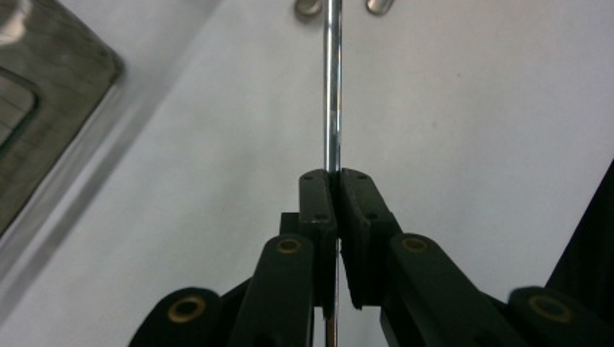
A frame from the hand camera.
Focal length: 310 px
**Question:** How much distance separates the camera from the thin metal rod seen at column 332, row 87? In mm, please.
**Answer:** 89 millimetres

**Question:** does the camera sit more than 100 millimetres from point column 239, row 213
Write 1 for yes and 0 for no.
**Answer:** 1

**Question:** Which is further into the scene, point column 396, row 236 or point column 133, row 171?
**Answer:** point column 133, row 171

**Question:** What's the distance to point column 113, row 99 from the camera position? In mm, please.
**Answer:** 162 millimetres

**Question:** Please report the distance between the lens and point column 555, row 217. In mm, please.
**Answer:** 158 millimetres

